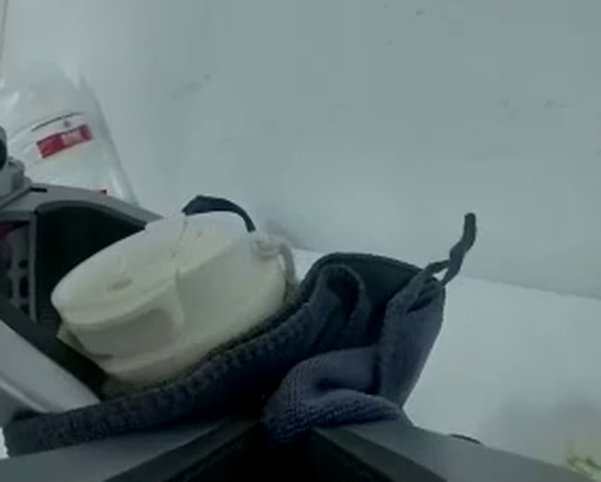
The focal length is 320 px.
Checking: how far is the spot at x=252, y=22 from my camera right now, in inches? 16.5in
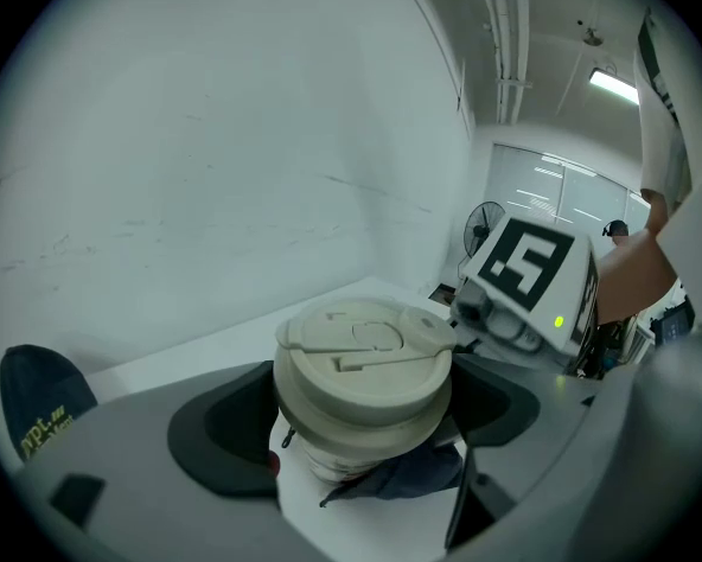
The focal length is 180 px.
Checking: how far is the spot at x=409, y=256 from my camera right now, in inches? 39.2in
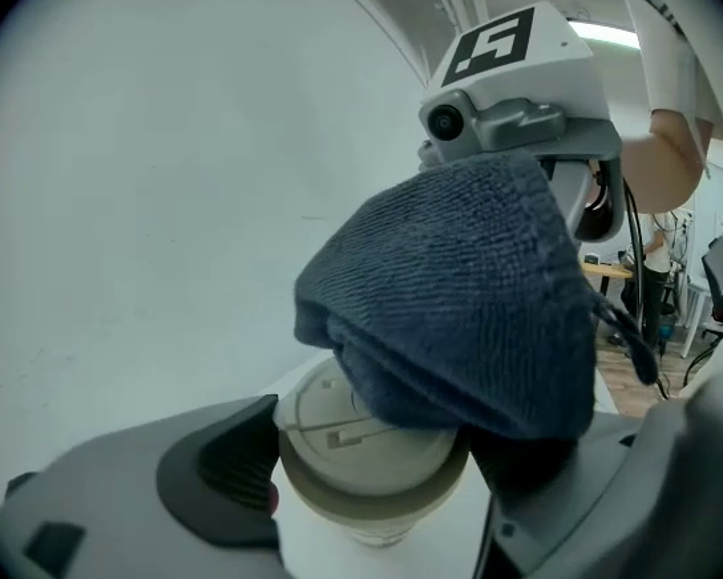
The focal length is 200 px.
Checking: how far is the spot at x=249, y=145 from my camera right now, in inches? 12.8in
